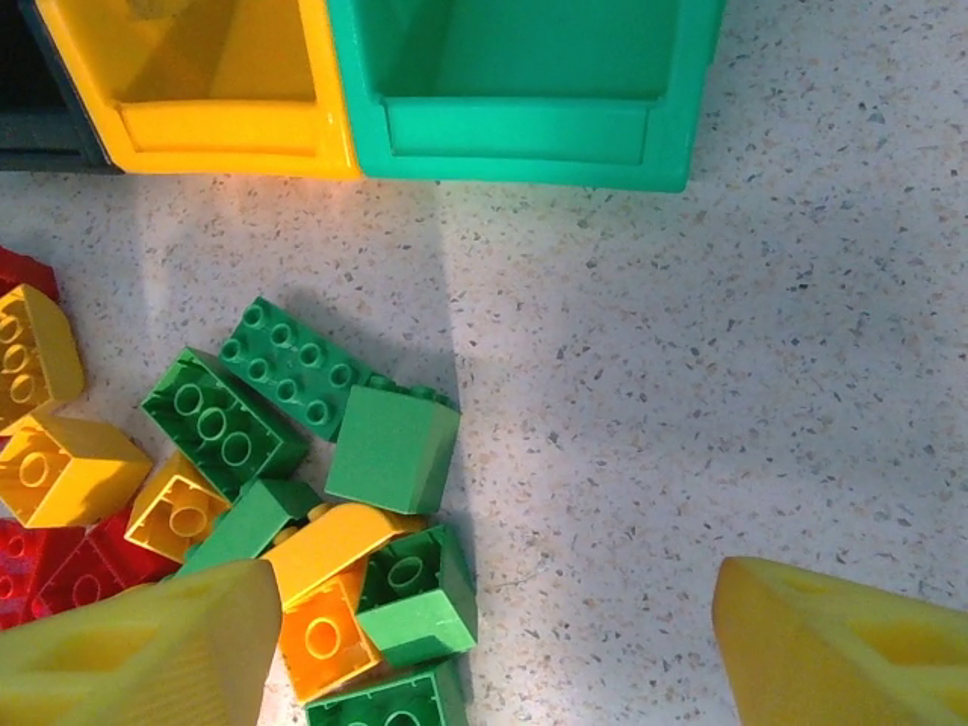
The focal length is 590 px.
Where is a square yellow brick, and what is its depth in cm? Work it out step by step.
Location: (176, 507)
Endpoints: (142, 546), (205, 479)
Span in pixels = √((205 - 142)² + (546 - 479)²) = 92 px
Physical span ≈ 3.4 cm
Depth = focal length × physical span / span in pixels = 590 × 3.4 / 92 = 21.8 cm
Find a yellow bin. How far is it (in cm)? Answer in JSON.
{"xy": [189, 83], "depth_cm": 27.9}
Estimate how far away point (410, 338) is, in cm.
24.1
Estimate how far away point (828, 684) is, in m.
0.064
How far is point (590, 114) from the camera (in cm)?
19.2
